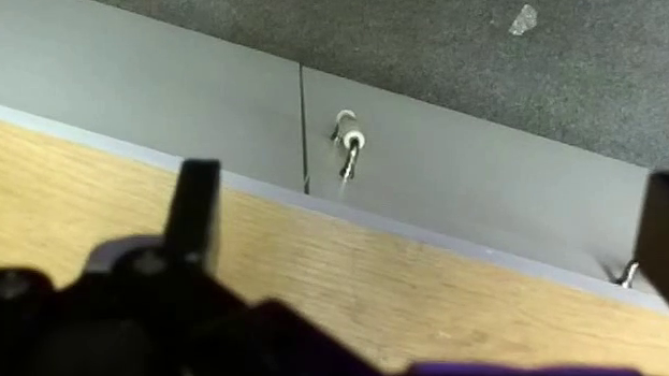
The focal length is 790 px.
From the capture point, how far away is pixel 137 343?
111 millimetres

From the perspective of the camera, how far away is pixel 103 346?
0.370 feet

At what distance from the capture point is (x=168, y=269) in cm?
11.5

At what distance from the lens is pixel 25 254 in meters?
0.32

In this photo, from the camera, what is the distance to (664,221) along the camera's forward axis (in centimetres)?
15.8

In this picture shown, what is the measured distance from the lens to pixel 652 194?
0.16 m
